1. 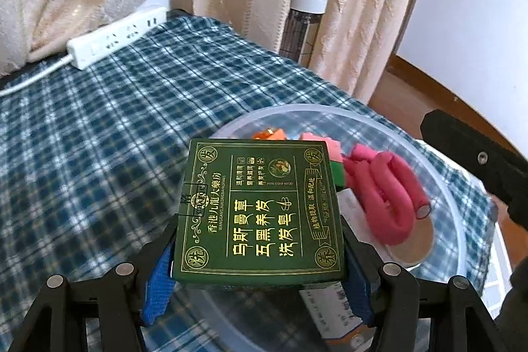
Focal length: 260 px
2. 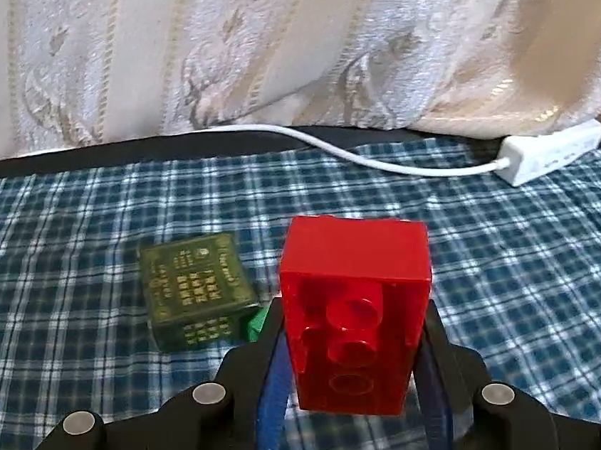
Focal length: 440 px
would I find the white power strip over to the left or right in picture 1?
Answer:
left
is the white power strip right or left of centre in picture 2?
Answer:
right
